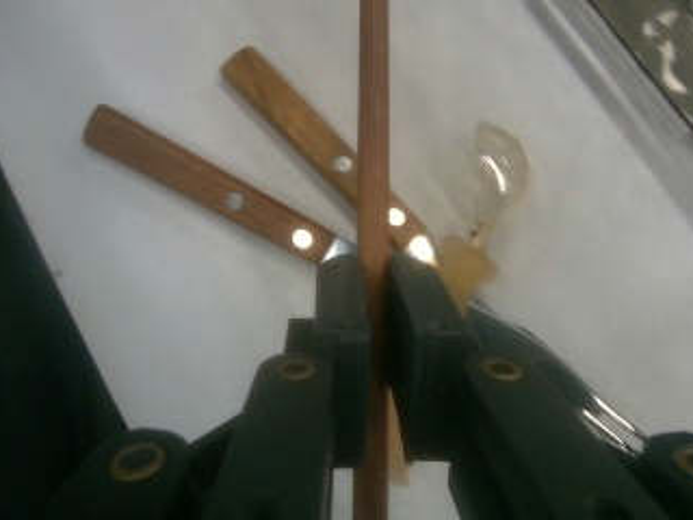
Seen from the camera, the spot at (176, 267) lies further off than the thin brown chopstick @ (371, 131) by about 7.2 cm.
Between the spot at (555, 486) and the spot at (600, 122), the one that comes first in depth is the spot at (555, 486).
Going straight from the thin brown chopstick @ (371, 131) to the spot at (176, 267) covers 10.2 cm.
